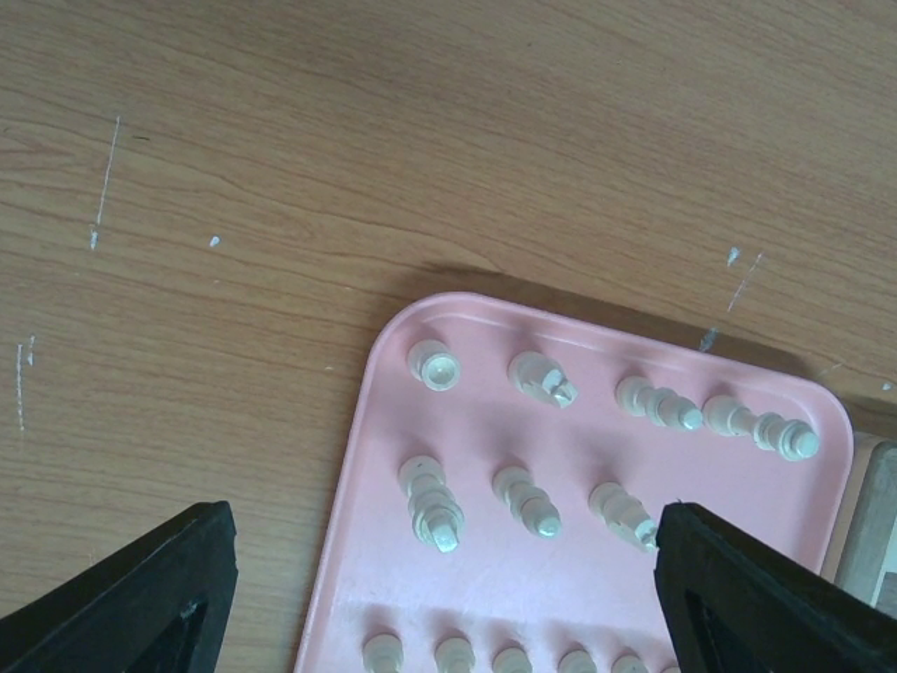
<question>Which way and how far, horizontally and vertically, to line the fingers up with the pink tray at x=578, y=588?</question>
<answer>0.057 m right, then 0.126 m down</answer>
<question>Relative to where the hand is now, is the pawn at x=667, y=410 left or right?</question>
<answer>right</answer>
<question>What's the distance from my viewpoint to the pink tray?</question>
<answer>roughly 0.237 m</answer>
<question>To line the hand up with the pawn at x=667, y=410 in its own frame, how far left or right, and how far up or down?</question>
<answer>0.080 m right, then 0.036 m down</answer>
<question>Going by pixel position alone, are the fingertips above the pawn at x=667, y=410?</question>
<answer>no</answer>
